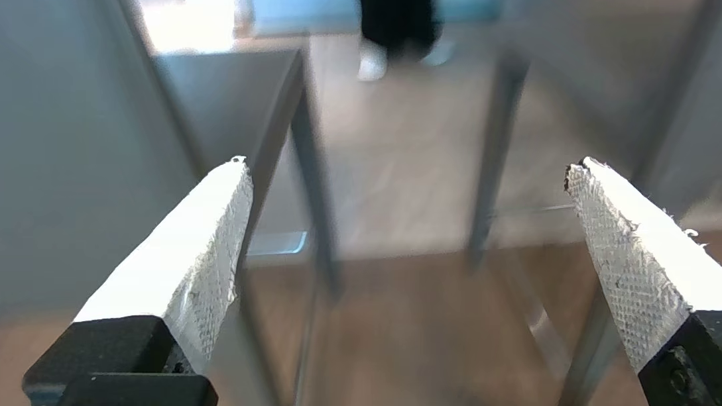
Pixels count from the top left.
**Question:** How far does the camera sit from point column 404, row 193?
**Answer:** 1212 mm

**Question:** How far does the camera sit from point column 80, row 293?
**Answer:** 270 mm

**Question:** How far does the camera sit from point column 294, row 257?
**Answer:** 1051 mm

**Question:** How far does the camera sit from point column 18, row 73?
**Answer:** 176 mm

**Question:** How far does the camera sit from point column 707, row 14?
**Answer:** 278 mm

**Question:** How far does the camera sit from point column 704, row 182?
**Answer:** 349 mm

